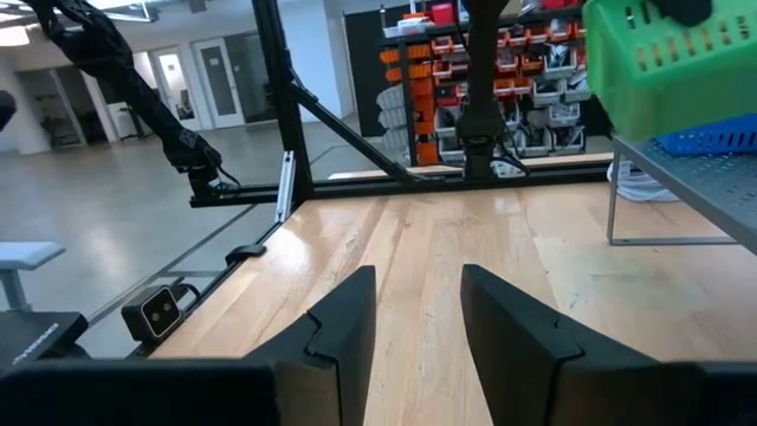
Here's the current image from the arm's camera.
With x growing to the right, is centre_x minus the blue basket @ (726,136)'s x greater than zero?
No.
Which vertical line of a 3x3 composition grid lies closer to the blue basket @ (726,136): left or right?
Right.
